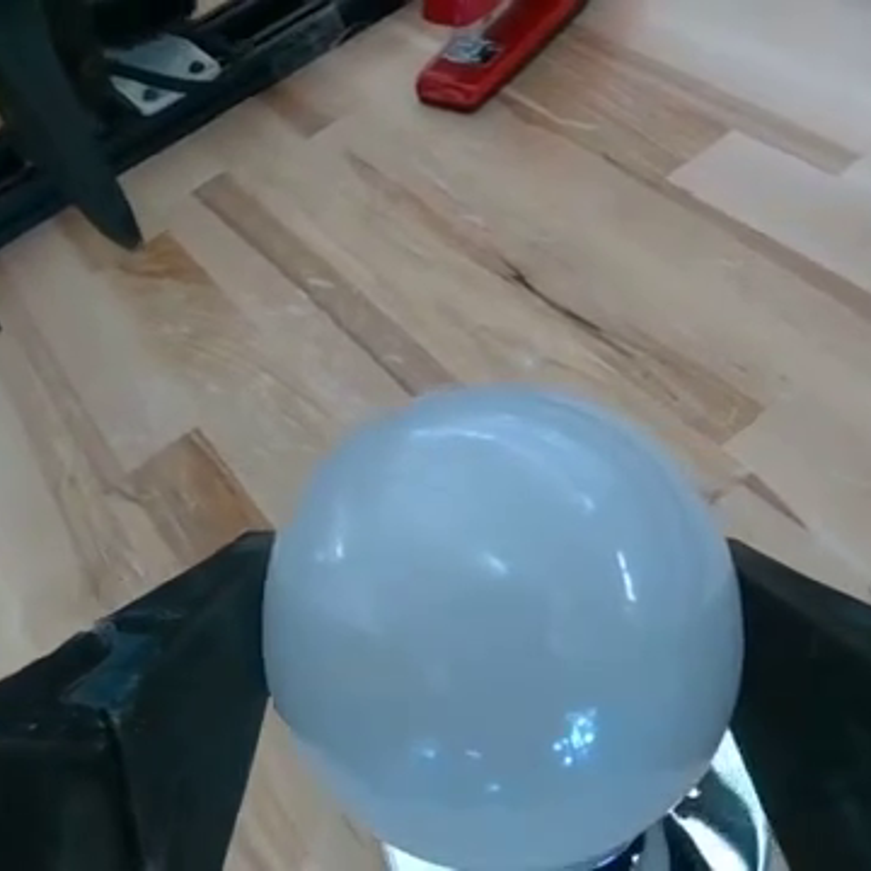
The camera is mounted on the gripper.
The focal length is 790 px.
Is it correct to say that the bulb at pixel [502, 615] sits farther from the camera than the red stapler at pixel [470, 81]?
No
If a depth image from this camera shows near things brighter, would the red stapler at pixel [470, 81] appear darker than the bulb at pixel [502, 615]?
Yes
